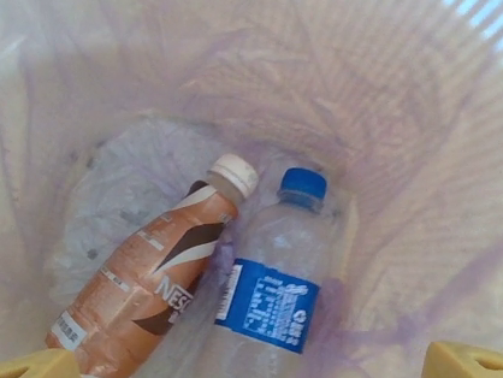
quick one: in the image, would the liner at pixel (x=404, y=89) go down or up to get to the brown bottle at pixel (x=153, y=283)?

down

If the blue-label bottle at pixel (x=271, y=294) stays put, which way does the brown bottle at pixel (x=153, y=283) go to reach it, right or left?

right

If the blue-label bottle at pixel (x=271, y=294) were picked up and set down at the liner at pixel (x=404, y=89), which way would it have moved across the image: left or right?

right

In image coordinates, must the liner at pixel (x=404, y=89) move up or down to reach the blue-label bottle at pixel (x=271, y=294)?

down

